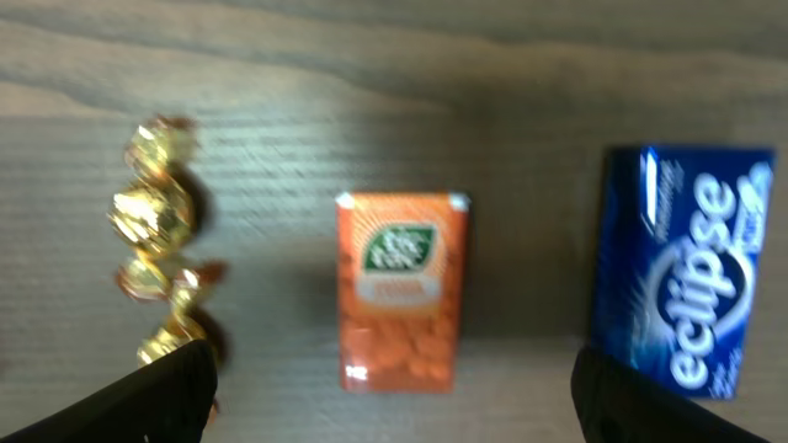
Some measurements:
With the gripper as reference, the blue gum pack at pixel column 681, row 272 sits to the right.
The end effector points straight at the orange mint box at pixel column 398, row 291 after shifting 2 mm to the right and 3 mm up.
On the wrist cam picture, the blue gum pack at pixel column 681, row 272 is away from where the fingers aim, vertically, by 13 mm up.
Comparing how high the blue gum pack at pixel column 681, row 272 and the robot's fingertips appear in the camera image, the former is higher.
